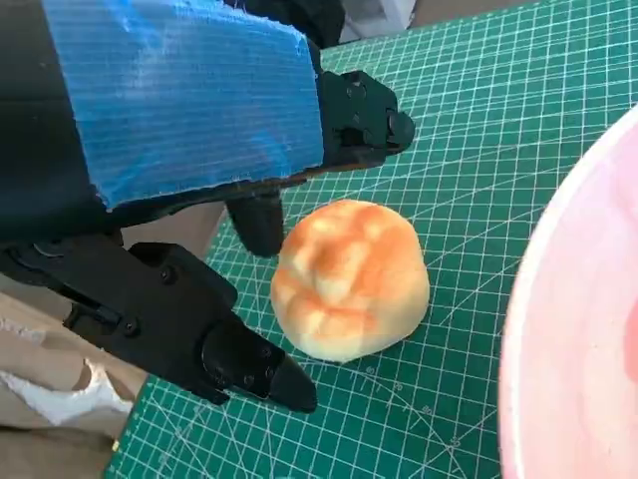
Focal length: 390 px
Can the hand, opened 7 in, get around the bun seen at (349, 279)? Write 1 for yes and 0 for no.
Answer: 1
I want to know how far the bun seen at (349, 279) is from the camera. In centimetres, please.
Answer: 16.5 cm
